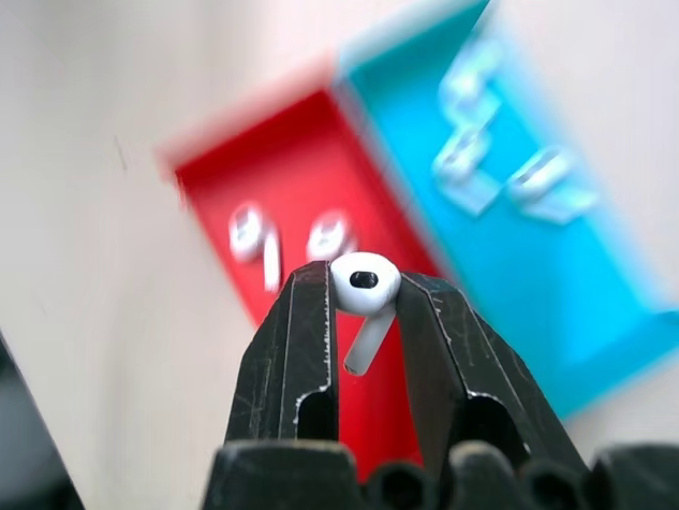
Q1. How far is the earbud @ (363, 282) from where the picture was taken?
A1. approx. 99 mm

Q2. How far is the surface at (256, 221) from where the picture was taken?
A2. approx. 179 mm

Q3. How far is the surface at (328, 333) from where the picture was taken?
A3. approx. 68 mm

